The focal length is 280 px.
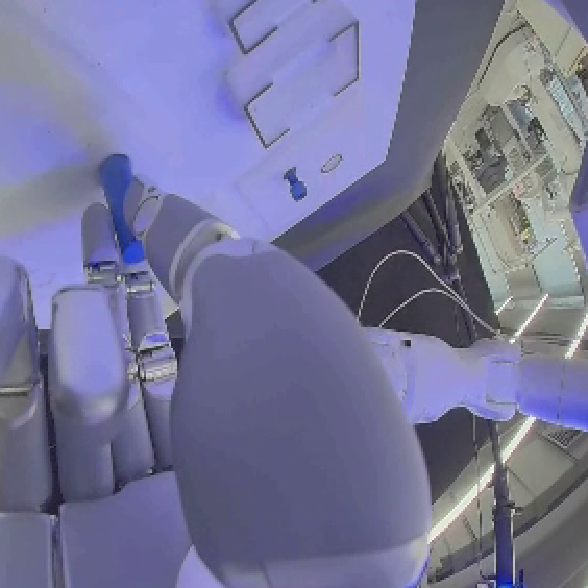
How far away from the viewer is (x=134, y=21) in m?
0.075

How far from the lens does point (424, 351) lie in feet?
1.350

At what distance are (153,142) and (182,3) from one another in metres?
0.065

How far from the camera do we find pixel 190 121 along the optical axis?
135 millimetres

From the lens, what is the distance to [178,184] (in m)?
0.170

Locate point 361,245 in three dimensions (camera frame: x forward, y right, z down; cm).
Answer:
(77.1, 18.7, -10.5)

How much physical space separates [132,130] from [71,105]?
34 mm

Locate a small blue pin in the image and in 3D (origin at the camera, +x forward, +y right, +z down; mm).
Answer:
[117,197], at (106, -77, -37)

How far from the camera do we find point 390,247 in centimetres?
77.0

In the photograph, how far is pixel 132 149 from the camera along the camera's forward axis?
0.404 ft

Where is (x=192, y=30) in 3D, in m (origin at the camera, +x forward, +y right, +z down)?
(0.094, -0.036, -0.090)

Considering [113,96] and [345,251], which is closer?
[113,96]

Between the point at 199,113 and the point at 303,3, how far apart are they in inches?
2.78

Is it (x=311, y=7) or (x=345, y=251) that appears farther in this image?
(x=345, y=251)

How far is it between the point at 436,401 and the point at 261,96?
416mm

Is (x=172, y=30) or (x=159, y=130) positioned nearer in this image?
(x=172, y=30)

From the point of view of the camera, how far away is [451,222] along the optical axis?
713mm

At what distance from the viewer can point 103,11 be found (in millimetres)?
64
